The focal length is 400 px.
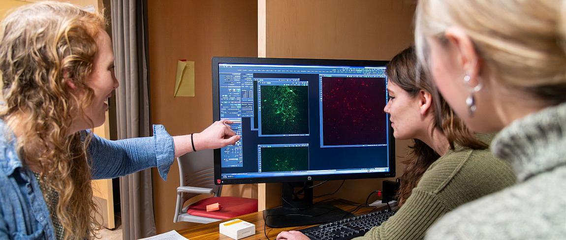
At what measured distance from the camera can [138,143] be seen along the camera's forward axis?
1322mm

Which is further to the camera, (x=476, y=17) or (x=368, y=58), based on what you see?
(x=368, y=58)

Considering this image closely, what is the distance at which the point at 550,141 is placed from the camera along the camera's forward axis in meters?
0.46

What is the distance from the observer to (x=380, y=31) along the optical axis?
188 cm

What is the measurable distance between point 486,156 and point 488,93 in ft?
1.75

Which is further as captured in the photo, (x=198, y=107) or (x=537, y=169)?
(x=198, y=107)

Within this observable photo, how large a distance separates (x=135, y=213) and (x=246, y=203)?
0.78 m

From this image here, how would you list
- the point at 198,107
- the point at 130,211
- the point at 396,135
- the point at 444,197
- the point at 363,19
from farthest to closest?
the point at 198,107 > the point at 130,211 > the point at 363,19 > the point at 396,135 > the point at 444,197

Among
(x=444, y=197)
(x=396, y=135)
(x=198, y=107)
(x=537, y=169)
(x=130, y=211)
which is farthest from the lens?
(x=198, y=107)

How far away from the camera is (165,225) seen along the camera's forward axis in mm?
2918

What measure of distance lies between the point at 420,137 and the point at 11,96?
1109mm

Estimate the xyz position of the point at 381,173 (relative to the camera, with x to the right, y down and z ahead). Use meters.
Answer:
(0.39, 0.21, 1.59)

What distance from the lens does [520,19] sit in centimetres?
46

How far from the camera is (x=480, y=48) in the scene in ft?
1.65

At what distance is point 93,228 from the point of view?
1.09m

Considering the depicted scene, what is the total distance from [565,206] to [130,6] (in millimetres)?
2479

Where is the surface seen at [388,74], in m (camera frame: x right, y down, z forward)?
(0.35, -0.15, 1.35)

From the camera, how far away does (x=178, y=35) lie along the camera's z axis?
118 inches

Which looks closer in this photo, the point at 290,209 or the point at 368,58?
the point at 290,209

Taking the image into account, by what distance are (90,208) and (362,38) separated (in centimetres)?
130

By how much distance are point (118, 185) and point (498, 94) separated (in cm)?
366

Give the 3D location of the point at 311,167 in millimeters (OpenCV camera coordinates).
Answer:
(107, 179, 1517)

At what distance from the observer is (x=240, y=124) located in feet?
4.73
